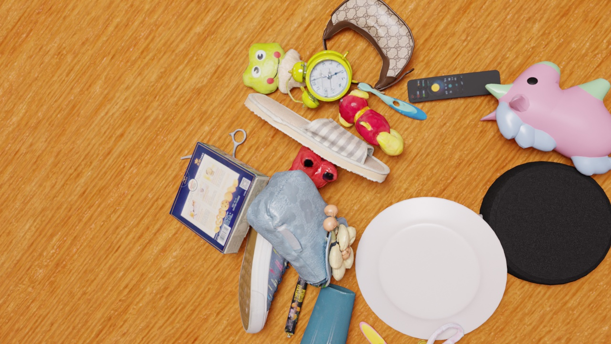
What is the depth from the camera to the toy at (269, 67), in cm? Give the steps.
Edges: (243, 82), (304, 82)
Physical size parallel to the image plane ~ 10.7 cm
Size in pixels = 304 - 243 = 61 px
Focal length ~ 440 px
Distance from the camera = focal length * physical size / size in pixels = 440 * 10.7 / 61 = 77.2 cm
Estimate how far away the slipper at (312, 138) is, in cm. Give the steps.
Edges: (251, 94), (386, 177)
Physical size parallel to the image plane ~ 26.4 cm
Size in pixels = sqrt((386 - 251)**2 + (177 - 94)**2) = 158 px
Distance from the camera = focal length * physical size / size in pixels = 440 * 26.4 / 158 = 73.5 cm
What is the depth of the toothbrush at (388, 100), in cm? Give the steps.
Edges: (357, 84), (426, 119)
Physical size parallel to the image plane ~ 13.1 cm
Size in pixels = sqrt((426 - 357)**2 + (119 - 84)**2) = 77 px
Distance from the camera = focal length * physical size / size in pixels = 440 * 13.1 / 77 = 74.9 cm
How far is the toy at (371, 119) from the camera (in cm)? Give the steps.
Edges: (347, 94), (395, 155)
Physical size parallel to the image plane ~ 12.9 cm
Size in pixels = sqrt((395 - 347)**2 + (155 - 94)**2) = 78 px
Distance from the camera = focal length * physical size / size in pixels = 440 * 12.9 / 78 = 72.8 cm
